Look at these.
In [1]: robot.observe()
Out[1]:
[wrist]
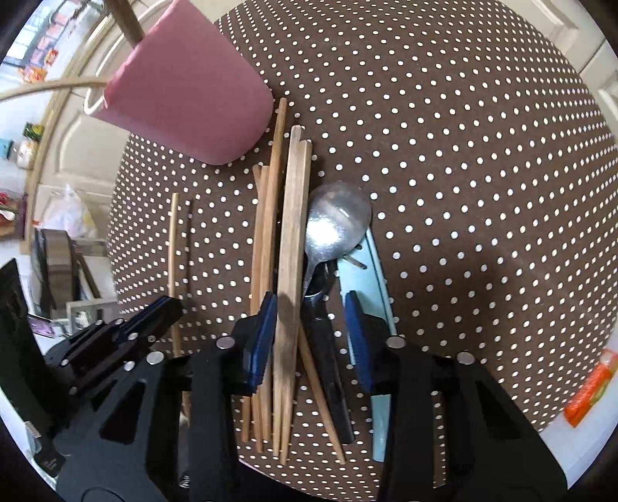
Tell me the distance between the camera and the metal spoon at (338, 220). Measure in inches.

5.3

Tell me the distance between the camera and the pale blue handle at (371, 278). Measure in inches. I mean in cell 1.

5.2

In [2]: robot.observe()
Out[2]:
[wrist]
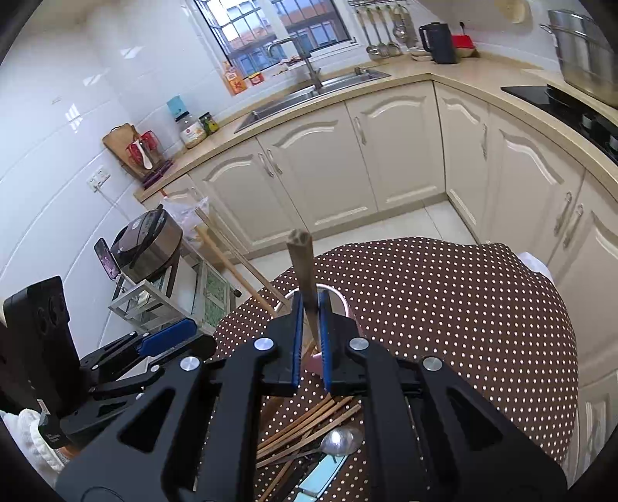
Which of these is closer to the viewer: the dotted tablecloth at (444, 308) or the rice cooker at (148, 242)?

dotted tablecloth

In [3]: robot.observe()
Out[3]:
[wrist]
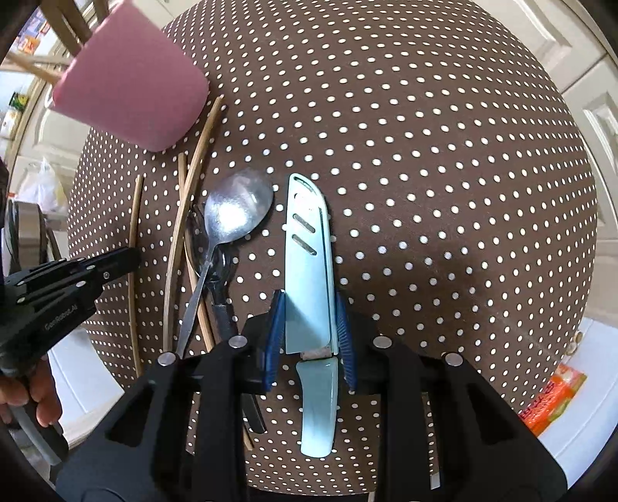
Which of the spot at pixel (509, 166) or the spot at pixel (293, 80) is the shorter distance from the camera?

spot at pixel (509, 166)

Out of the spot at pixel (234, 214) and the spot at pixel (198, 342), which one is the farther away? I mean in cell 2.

spot at pixel (234, 214)

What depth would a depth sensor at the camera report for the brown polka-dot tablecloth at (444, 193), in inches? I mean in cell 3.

3.9

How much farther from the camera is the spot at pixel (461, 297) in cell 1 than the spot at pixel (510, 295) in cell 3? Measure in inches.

1.3

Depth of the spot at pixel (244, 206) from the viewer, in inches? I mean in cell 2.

50.0

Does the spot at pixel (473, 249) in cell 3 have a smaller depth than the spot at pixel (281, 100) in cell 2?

yes

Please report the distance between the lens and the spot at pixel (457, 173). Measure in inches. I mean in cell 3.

3.8

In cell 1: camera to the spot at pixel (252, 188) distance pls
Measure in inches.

6.5

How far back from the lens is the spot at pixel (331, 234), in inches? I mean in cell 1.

5.3

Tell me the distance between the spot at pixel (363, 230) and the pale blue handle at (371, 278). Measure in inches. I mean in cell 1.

1.1

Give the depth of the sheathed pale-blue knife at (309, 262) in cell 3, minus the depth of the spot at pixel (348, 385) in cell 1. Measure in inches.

-1.2

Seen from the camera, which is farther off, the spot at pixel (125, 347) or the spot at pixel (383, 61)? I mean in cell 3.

spot at pixel (125, 347)

